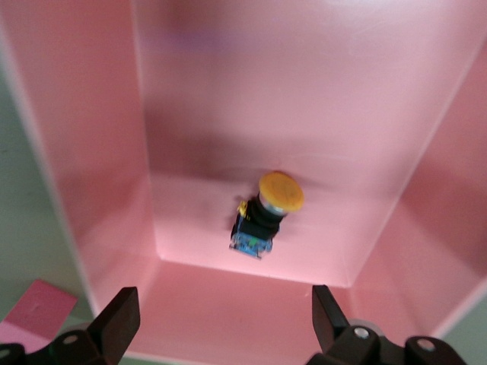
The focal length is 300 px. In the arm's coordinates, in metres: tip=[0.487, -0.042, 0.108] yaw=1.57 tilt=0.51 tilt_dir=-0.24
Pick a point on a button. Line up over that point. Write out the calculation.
Button: at (265, 215)
Spot straight below the gripper: (247, 180)
Offset right in the image ≈ 0.018 m
Offset up in the image ≈ -0.013 m
Image right, in the arm's axes = (cos(yaw), sin(yaw)) = (cos(1.57), sin(1.57)) = (0.001, 1.000)
Image up, in the arm's axes = (-sin(yaw), cos(yaw)) = (-1.000, 0.001)
Move = offset right * image right + offset up * image up = 0.018 * (0.001, 1.000) + (-0.013) * (-1.000, 0.001) = (0.013, 0.018) m
Target = tip + move = (0.487, -0.042) + (0.013, 0.018) = (0.500, -0.024) m
Length of the move = sqrt(0.013^2 + 0.018^2) = 0.022 m
Lined up before moving (within 0.02 m)? 0.022 >= 0.02, so no
